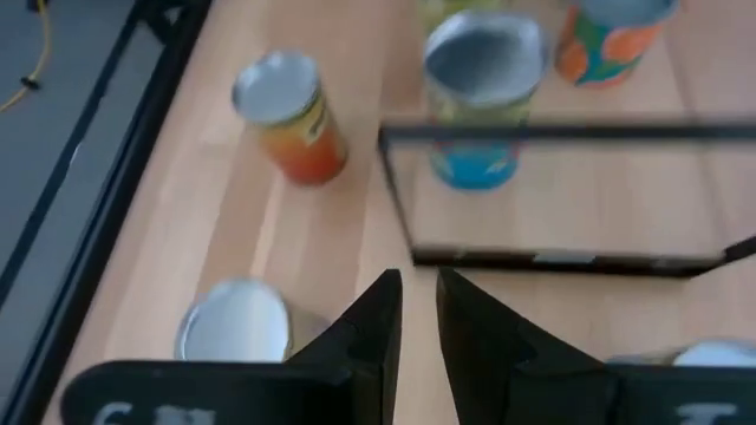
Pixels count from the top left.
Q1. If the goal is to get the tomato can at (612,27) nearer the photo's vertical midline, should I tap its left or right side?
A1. right

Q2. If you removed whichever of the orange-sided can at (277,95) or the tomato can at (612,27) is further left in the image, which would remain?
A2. the tomato can

